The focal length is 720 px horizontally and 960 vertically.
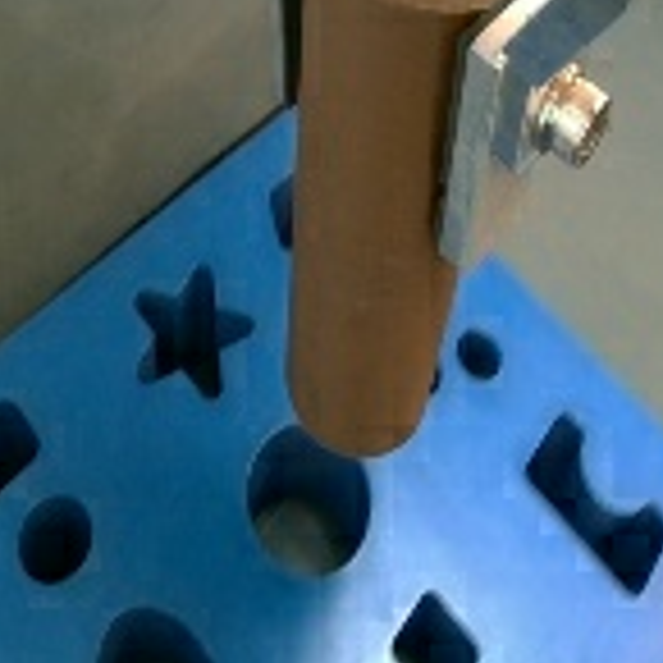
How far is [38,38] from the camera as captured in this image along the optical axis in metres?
0.31

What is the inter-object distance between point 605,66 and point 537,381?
0.26 m

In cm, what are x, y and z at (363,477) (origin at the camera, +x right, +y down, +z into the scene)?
(1.2, 3.9, 26.2)

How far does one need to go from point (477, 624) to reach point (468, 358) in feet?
0.29

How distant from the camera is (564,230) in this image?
1.297 feet

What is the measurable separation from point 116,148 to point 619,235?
0.893ft

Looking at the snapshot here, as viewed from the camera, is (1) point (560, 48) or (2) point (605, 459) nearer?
(1) point (560, 48)

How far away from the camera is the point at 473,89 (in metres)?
0.11

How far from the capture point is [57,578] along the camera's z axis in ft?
0.85

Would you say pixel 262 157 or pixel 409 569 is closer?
pixel 409 569

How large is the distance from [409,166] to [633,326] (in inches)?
11.02

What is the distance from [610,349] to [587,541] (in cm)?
10.8

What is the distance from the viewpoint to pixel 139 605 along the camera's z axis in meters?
0.23

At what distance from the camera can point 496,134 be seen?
116 millimetres

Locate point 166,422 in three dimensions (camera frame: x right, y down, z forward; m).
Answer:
(-0.058, 0.024, 0.256)

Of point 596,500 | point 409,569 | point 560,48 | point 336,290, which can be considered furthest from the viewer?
point 596,500

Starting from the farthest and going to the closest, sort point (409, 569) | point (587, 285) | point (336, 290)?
point (587, 285) → point (409, 569) → point (336, 290)

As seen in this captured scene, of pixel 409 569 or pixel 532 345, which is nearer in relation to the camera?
pixel 409 569

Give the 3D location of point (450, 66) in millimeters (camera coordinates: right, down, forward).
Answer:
(20, -34, 121)

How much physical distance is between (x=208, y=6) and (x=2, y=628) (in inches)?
9.39

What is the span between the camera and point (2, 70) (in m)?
0.30

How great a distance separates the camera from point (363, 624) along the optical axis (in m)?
0.24

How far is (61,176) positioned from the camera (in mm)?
317
